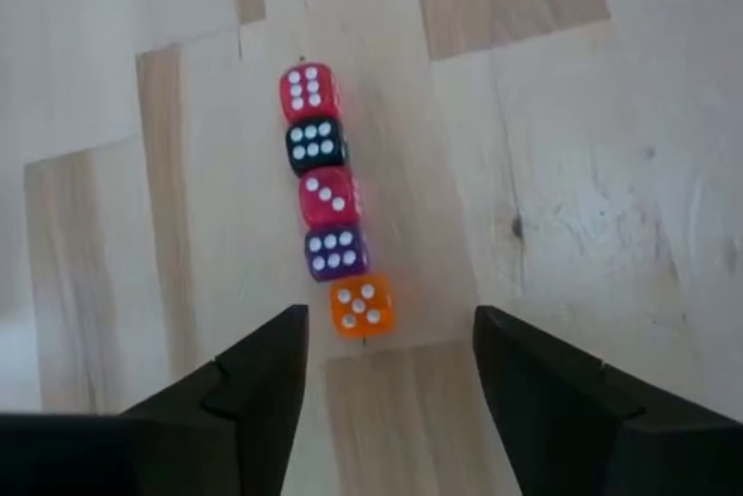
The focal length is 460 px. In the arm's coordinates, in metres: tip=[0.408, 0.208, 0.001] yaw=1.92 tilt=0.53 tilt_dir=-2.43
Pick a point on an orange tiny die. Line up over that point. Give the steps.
Orange tiny die: at (358, 292)
Spot straight below the gripper: (397, 324)
Offset right in the image ~ -0.009 m
Offset up in the image ~ 0.008 m
Image right, in the arm's axes = (cos(yaw), sin(yaw)) = (cos(1.92), sin(1.92)) = (-0.342, 0.940)
Image up, in the arm's axes = (-sin(yaw), cos(yaw)) = (-0.940, -0.342)
Move = offset right * image right + offset up * image up = -0.009 * (-0.342, 0.940) + 0.008 * (-0.940, -0.342) = (-0.004, -0.011) m
New position = tip + move = (0.408, 0.208) + (-0.004, -0.011) = (0.404, 0.197) m
Length of the move = sqrt((-0.004)**2 + (-0.011)**2) = 0.012 m
Already lined up (within 0.02 m)? 0.012 < 0.02, so yes
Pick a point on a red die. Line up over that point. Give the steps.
Red die: at (327, 187)
Spot straight below the gripper: (397, 324)
Offset right in the image ~ -0.016 m
Offset up in the image ~ 0.034 m
Image right, in the arm's axes = (cos(yaw), sin(yaw)) = (cos(1.92), sin(1.92)) = (-0.342, 0.940)
Image up, in the arm's axes = (-sin(yaw), cos(yaw)) = (-0.940, -0.342)
Move = offset right * image right + offset up * image up = -0.016 * (-0.342, 0.940) + 0.034 * (-0.940, -0.342) = (-0.026, -0.027) m
New position = tip + move = (0.408, 0.208) + (-0.026, -0.027) = (0.382, 0.181) m
Length of the move = sqrt((-0.026)**2 + (-0.027)**2) = 0.037 m
Already lined up (within 0.02 m)? 0.037 >= 0.02, so no
